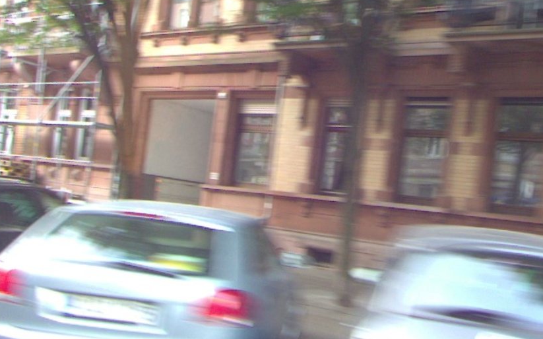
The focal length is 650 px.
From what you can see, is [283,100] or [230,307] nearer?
[230,307]

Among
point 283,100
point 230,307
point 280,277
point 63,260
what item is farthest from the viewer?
point 283,100

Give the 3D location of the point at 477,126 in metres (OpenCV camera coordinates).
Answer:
(3.86, -0.79, 11.92)

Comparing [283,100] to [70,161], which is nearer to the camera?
[283,100]

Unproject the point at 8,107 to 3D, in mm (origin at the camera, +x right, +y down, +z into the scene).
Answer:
(-8695, -1912, 23616)

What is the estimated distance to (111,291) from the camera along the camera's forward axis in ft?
12.3

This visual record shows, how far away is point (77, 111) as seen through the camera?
798 inches

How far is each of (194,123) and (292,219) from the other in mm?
6518

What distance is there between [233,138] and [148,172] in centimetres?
357

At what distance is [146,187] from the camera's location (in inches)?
737

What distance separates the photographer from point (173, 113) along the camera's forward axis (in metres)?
19.3

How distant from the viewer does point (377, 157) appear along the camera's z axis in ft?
43.6

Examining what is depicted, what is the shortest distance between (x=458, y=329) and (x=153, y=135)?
16658 millimetres

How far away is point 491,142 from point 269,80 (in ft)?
18.9

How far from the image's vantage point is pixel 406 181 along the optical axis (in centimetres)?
1419

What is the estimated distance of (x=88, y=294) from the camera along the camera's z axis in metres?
3.75

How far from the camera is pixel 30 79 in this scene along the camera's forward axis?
20713 mm

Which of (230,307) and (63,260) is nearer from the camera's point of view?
(230,307)

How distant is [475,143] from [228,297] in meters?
9.07

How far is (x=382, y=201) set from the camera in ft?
42.6

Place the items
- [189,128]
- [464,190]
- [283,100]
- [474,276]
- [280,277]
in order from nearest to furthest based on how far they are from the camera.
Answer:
[474,276] < [280,277] < [464,190] < [283,100] < [189,128]

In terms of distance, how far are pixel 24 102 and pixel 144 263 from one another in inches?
769

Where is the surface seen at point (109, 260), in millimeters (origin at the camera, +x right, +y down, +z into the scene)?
(-972, 542, 4114)
